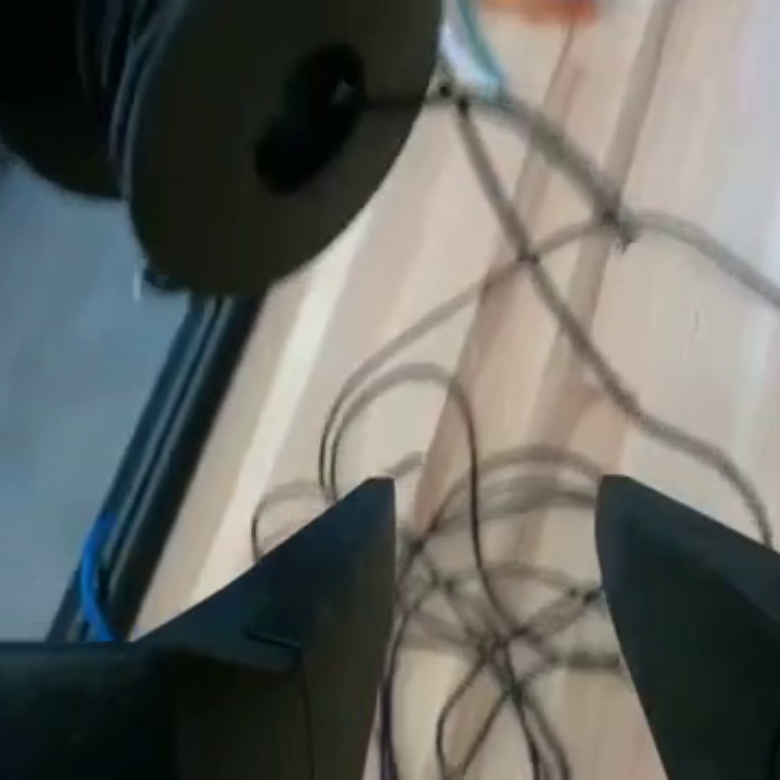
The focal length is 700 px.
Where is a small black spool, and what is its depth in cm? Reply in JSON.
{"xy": [178, 107], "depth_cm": 8.7}
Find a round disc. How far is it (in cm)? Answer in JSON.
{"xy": [48, 126], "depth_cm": 10.8}
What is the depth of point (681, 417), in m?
0.275
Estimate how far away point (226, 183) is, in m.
0.099
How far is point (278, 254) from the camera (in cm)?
11.5
